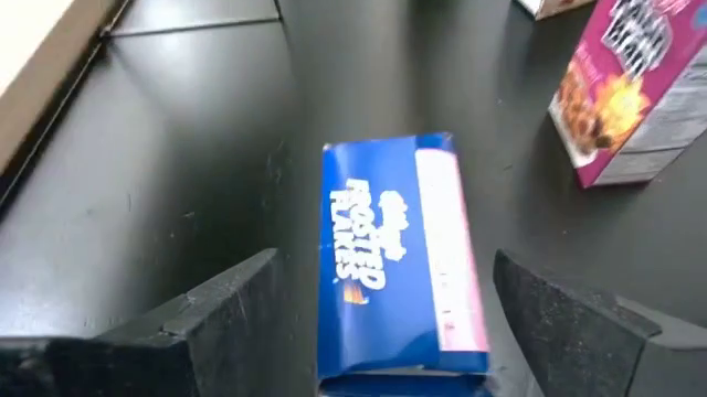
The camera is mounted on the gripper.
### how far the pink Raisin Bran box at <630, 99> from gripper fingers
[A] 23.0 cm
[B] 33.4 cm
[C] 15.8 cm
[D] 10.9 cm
C

